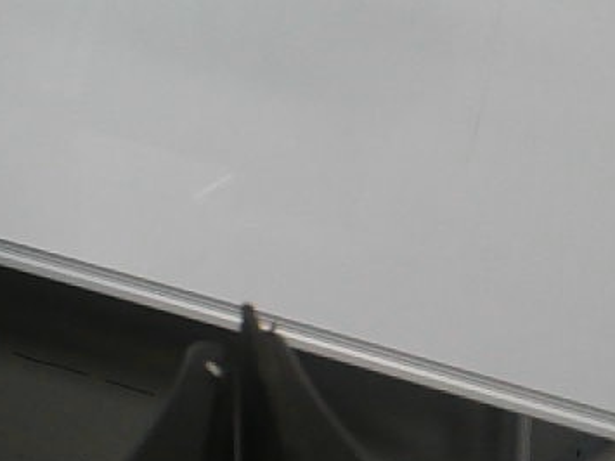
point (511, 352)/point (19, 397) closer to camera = point (511, 352)
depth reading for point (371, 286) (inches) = 19.6
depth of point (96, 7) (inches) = 17.2
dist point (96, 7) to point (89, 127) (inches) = 2.7
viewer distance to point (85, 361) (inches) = 47.6
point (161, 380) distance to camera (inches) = 47.8
